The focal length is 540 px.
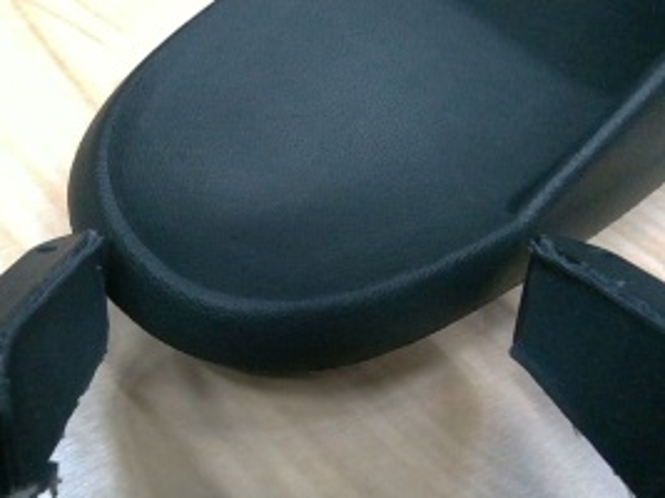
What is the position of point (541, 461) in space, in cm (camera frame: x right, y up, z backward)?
(4.0, -4.2, -11.3)

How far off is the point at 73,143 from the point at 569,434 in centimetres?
13.1

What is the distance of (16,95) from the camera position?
0.135 metres

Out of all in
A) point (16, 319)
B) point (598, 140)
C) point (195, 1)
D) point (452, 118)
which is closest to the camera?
point (16, 319)

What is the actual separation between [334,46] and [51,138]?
76 mm

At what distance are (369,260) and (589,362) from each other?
3.5 centimetres

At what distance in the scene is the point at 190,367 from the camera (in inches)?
4.29

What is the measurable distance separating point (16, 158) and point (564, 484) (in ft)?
0.464

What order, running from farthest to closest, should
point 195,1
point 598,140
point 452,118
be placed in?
point 195,1 > point 452,118 > point 598,140

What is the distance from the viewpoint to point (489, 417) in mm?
115

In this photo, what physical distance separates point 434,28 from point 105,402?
0.112 metres

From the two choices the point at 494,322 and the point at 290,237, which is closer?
the point at 290,237

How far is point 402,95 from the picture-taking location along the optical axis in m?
0.120

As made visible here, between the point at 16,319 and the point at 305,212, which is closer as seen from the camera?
the point at 16,319

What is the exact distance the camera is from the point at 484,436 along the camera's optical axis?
113 mm

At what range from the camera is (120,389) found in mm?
105

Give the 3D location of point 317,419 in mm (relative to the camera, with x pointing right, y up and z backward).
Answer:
(-3, -34, -109)

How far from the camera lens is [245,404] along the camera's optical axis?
10.7 centimetres

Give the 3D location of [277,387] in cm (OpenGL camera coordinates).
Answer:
(-1.1, -2.8, -11.0)

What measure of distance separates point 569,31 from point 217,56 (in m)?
0.078

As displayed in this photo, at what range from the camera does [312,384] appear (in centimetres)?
11.2

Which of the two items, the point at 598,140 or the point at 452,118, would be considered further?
the point at 452,118

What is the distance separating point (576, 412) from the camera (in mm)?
84
